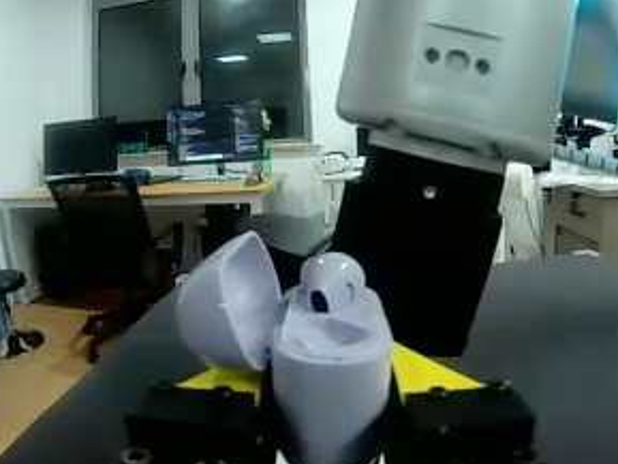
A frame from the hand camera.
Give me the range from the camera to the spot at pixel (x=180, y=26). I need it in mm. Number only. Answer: 2850
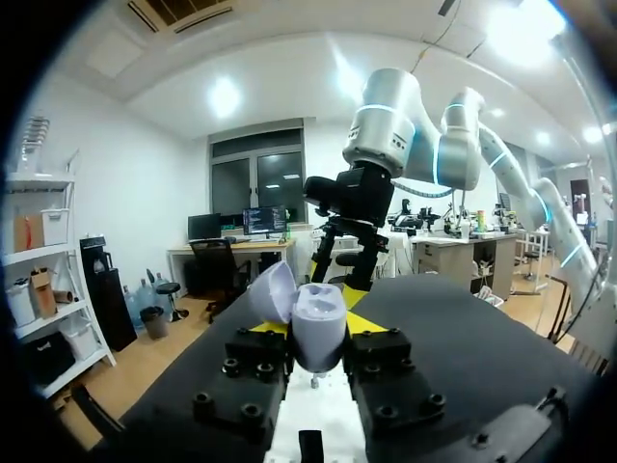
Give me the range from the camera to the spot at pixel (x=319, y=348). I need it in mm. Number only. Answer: 83
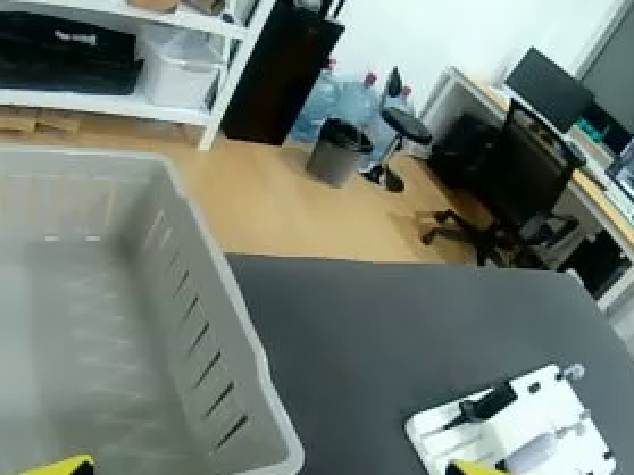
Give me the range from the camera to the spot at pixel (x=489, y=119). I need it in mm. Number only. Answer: 3027
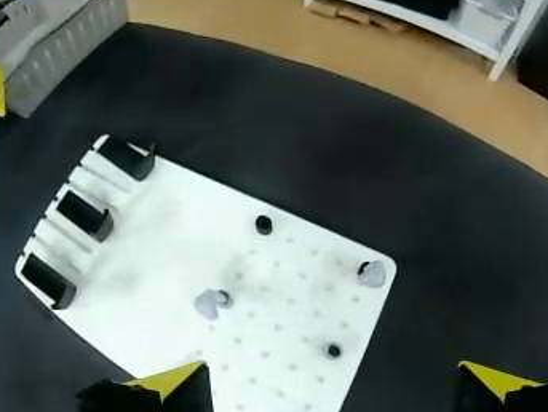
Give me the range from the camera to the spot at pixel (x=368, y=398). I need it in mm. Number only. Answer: 192
